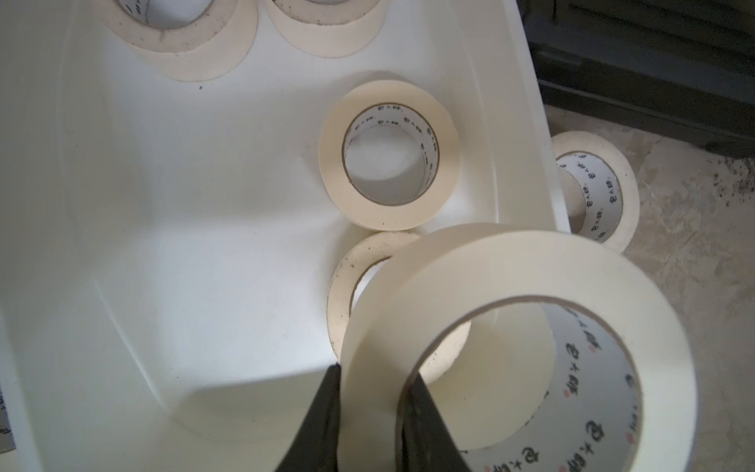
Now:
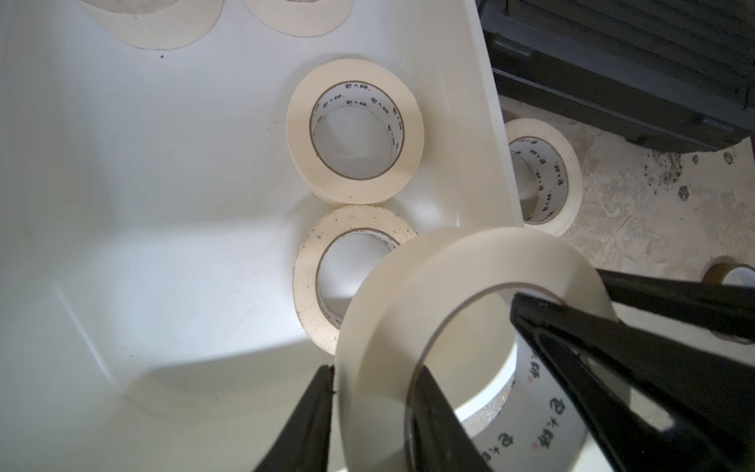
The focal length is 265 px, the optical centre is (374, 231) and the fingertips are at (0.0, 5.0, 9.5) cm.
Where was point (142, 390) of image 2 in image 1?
[187, 412]
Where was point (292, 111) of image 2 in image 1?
[324, 135]
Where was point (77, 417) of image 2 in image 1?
[131, 440]
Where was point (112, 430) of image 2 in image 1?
[161, 452]
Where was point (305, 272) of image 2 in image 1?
[338, 302]
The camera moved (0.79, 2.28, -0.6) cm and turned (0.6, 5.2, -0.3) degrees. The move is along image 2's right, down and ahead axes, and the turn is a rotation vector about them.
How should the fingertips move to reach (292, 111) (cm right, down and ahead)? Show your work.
Same point in image 1: (324, 135)
Lens distortion: small
Corrected for the turn = (324, 135) rotated by (-0.6, -5.2, 0.3) degrees = (299, 136)
Parallax in y = 136 - 111 = 25 px
Pixels from centre = 136 - 231 = -95 px
Depth = (focal length · move down - pixels from centre · move ahead) / parallax = (265 · 2.28 - (-95) · (-0.6)) / 25 = (604.2 - 57) / 25 = 547.2 / 25 = 21.9 cm
Right of the camera ≈ -6.8 cm
Down from the camera ≈ -9.3 cm
From the fingertips = (right, down, depth) - fingertips = (-6.8, -9.3, 21.9) - (0.0, 5.0, 9.5) = (-6.8, -14.3, 12.4) cm
Between the fingers? no
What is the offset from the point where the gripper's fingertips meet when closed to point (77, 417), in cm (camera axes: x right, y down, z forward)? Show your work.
Same point in image 1: (131, 440)
Lens distortion: small
Corrected for the turn = (131, 440) rotated by (-0.6, -5.2, 0.3) degrees = (79, 464)
Parallax in y = 464 - 417 = 47 px
Pixels from centre = 464 - 231 = 233 px
Depth = (focal length · move down - pixels from centre · move ahead) / parallax = (265 · 2.28 - 233 · (-0.6)) / 47 = (604.2 - (-139.8)) / 47 = 744 / 47 = 15.8 cm
Right of the camera ≈ -17.8 cm
Down from the camera ≈ 10.4 cm
From the fingertips = (right, down, depth) - fingertips = (-17.8, 10.4, 15.8) - (0.0, 5.0, 9.5) = (-17.8, 5.4, 6.3) cm
Between the fingers? no
